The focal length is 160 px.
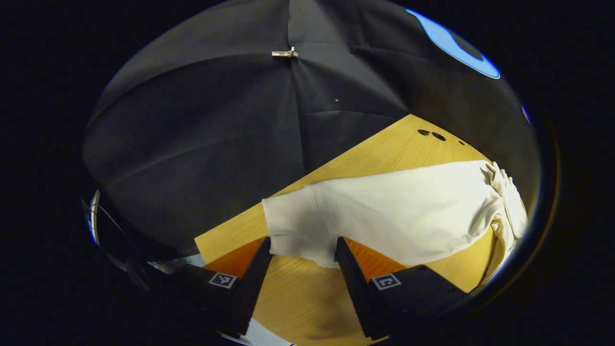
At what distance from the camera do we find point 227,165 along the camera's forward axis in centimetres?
52.4

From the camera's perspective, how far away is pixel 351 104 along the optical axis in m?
0.517

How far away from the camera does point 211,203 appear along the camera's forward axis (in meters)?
0.574

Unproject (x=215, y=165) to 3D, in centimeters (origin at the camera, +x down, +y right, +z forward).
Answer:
(-4.6, -34.3, 50.2)

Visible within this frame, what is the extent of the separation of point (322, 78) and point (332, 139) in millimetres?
281

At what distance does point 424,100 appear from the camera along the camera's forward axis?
36.3 cm

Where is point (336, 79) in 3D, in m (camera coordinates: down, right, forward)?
(-0.400, 0.106, 0.448)

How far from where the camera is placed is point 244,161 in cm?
54.6

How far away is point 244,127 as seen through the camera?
47.6cm

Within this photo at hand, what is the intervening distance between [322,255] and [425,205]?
157 millimetres

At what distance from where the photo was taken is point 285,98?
18.60 inches

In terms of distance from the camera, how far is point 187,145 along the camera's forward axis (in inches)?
16.09

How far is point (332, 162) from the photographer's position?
25.3 centimetres

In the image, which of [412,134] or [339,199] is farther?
[412,134]

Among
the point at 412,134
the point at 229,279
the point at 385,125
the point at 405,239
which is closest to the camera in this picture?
the point at 229,279

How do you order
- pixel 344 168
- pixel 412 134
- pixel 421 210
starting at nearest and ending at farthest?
pixel 421 210 → pixel 344 168 → pixel 412 134

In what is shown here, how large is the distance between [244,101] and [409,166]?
0.507m

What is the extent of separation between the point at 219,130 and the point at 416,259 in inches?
23.65

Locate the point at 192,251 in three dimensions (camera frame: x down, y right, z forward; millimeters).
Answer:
(530, -716, 649)

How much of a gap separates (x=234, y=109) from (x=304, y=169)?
0.410 metres

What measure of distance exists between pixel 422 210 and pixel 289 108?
52.0 centimetres

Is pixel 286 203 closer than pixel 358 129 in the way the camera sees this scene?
Yes
